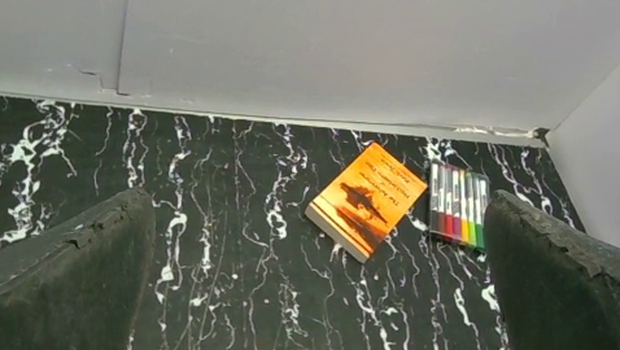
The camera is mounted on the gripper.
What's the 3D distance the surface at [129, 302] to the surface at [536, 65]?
89.8 cm
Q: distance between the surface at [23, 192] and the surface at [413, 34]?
55.5 cm
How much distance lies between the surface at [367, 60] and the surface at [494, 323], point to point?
41.4 cm
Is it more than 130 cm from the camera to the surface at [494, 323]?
no
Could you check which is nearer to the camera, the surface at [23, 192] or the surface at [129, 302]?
the surface at [129, 302]
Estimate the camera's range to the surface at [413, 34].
80.5 cm
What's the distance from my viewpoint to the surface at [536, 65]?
90.1 cm
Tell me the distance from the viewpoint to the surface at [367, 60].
83.3 cm
